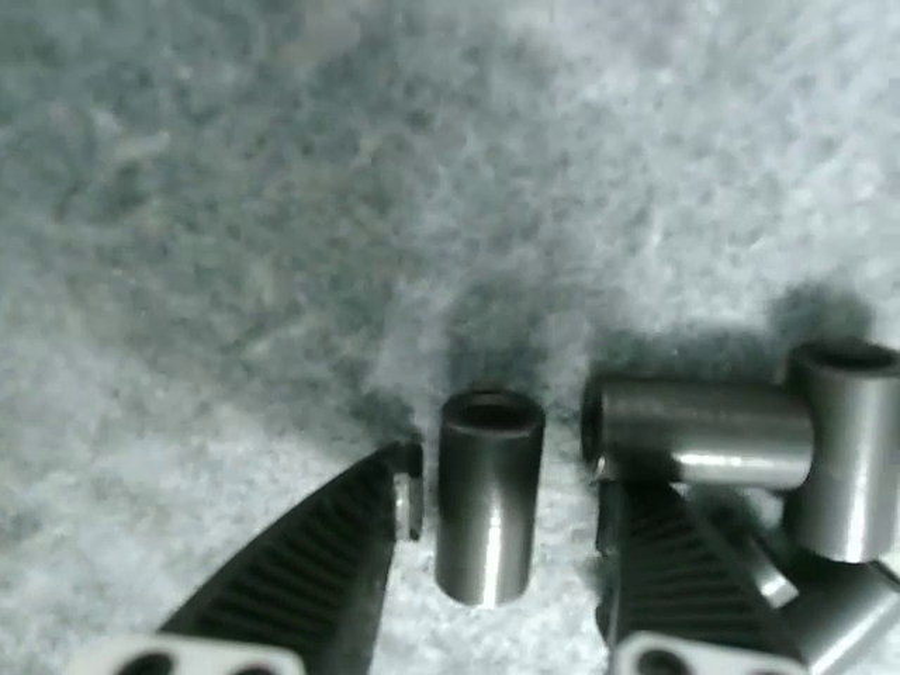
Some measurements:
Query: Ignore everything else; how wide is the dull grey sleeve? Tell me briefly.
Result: About 1.8 cm across.
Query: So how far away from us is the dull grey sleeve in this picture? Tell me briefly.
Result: Around 11.0 cm.
